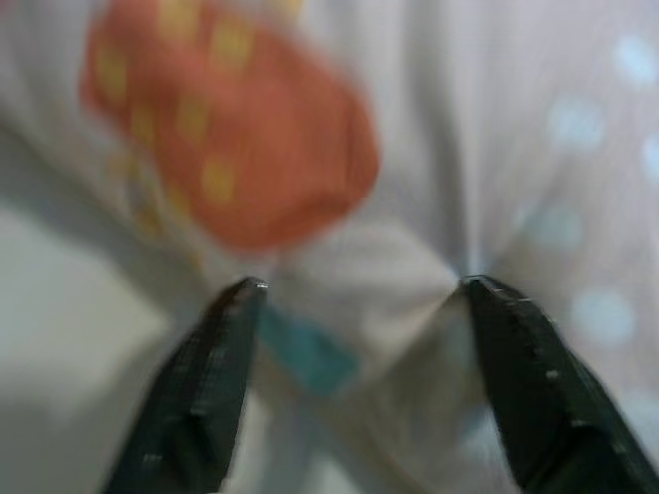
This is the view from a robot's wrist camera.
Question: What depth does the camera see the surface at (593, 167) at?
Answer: 9.7 centimeters

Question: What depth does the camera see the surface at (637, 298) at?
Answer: 9.6 centimeters

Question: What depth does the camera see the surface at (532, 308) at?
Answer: 8.9 centimeters

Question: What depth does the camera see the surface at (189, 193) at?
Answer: 10.7 centimeters

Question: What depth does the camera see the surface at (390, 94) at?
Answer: 10.0 centimeters

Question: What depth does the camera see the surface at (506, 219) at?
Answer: 10.4 centimeters

